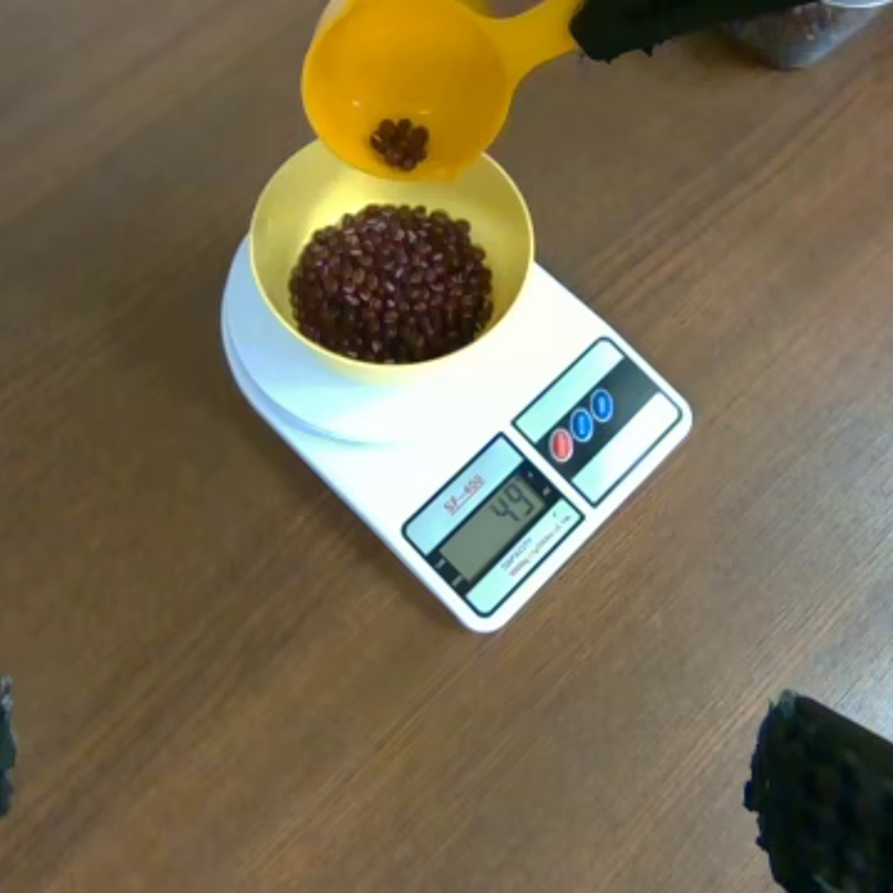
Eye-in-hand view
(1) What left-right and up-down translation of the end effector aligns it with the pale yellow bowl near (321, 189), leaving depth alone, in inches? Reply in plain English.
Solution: That's 1.4 inches to the left and 0.6 inches up.
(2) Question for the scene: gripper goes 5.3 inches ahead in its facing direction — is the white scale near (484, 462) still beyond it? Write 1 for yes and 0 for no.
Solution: 1
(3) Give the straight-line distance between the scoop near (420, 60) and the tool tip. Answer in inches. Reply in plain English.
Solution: Close to 8.5 inches.
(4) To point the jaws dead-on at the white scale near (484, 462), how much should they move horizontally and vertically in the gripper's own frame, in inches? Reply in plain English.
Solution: The sideways and vertical offset from the gripper's axis to the white scale near (484, 462) is 1.6 inches to the right and 3.9 inches down.
